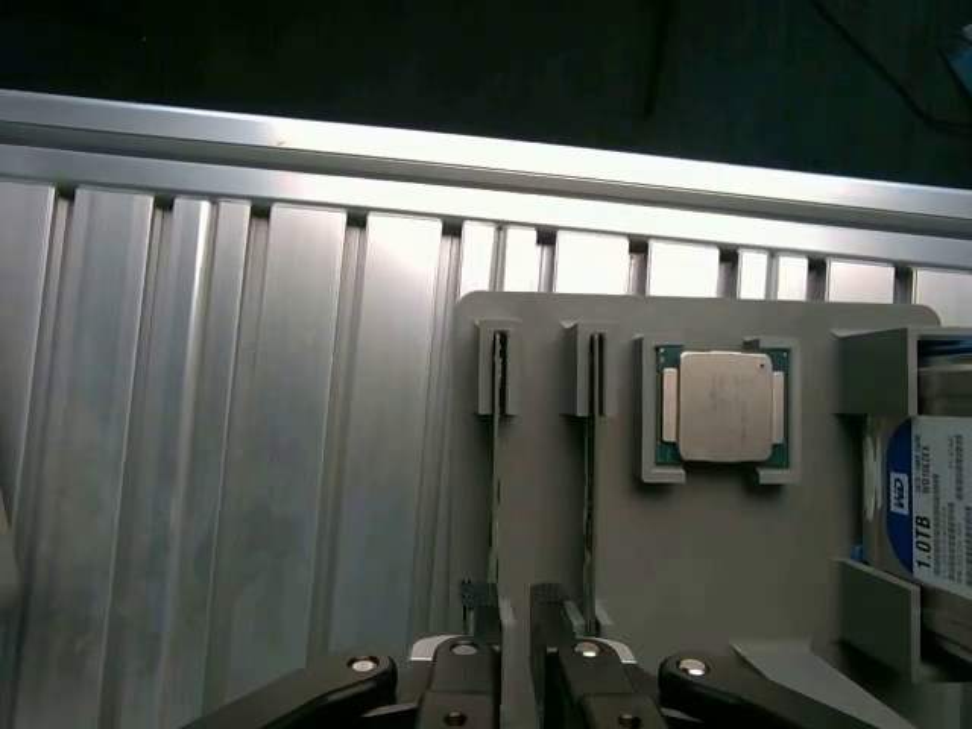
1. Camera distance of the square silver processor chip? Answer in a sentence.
From the viewpoint of this photo, the square silver processor chip is 0.232 m away.
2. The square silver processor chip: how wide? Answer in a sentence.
The breadth of the square silver processor chip is about 0.038 m.
